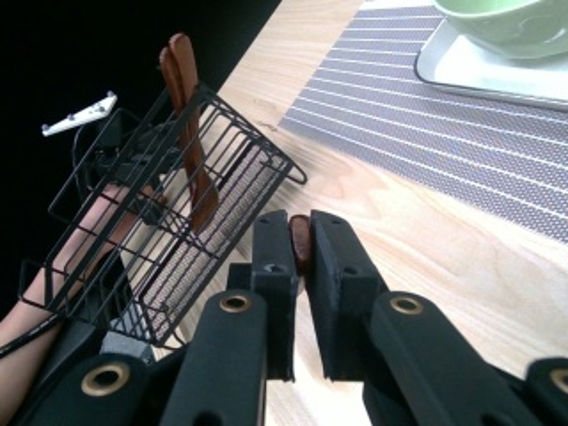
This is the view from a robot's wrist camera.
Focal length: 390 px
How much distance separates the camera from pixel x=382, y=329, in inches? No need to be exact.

Approximately 3 in.

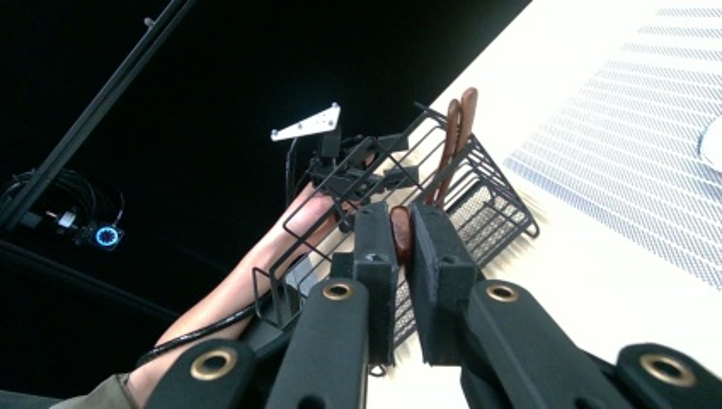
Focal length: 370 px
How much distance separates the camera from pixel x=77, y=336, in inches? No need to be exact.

Approximately 40 in.

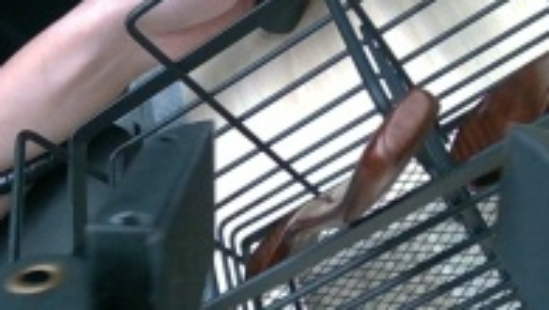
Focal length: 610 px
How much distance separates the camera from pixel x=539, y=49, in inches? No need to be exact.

Approximately 11 in.

